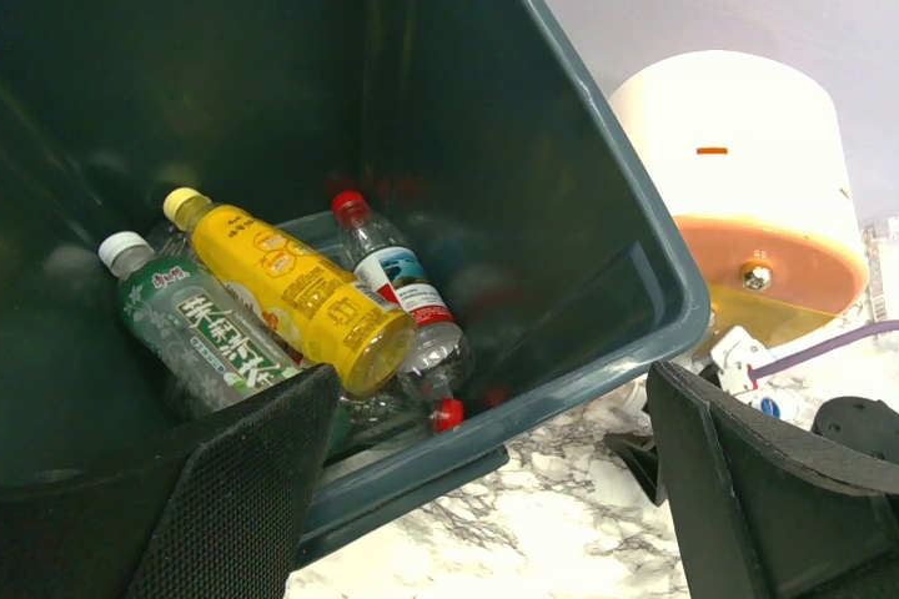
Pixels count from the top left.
**Question:** Would a block dropped immediately to the image-left of the yellow bottle at [342, 325] crowd the space between the yellow bottle at [342, 325] and the marble?
**Answer:** no

**Question:** Would choosing the marble be an error if the request was for whichever of the marble and the yellow bottle at [342, 325] is further left in the image?
**Answer:** yes

**Question:** Suppose a haze effect is added that grows stronger toward the top of the picture; which of the marble or the yellow bottle at [342, 325] looks hazier?
**Answer:** the yellow bottle

